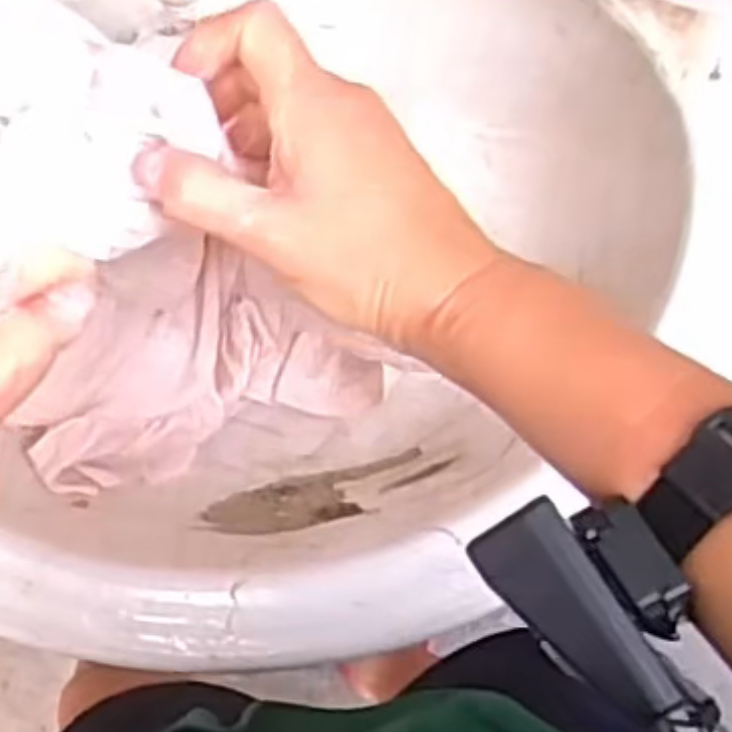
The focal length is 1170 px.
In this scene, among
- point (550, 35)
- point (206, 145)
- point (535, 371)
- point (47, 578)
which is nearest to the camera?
point (535, 371)

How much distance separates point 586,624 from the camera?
0.339m

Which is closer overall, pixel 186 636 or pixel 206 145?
pixel 206 145

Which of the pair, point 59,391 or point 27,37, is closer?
point 27,37

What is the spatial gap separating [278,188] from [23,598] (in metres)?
0.241

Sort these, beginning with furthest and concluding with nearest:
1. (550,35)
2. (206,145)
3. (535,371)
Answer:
(550,35), (206,145), (535,371)

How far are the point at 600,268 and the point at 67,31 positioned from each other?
1.021 feet

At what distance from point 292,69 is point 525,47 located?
8.88 inches

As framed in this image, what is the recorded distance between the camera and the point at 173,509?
58.9cm

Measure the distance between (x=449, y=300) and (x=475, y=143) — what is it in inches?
11.25

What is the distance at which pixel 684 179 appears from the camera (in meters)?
0.552

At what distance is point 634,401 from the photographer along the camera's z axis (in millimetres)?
360

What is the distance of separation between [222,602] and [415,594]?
0.086 m

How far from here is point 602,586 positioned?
0.341 m

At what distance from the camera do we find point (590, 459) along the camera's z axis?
359 millimetres

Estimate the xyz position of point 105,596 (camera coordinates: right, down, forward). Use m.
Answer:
(-0.119, 0.106, 0.522)

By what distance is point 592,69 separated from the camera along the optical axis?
0.579 metres

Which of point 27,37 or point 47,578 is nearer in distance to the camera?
point 27,37

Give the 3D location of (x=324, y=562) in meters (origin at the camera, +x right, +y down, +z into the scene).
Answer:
(-0.020, 0.092, 0.542)

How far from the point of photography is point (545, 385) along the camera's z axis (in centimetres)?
36.9

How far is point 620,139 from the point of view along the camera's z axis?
1.921 feet

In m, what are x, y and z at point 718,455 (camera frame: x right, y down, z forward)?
(0.097, 0.026, 0.341)

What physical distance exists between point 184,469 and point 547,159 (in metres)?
0.248
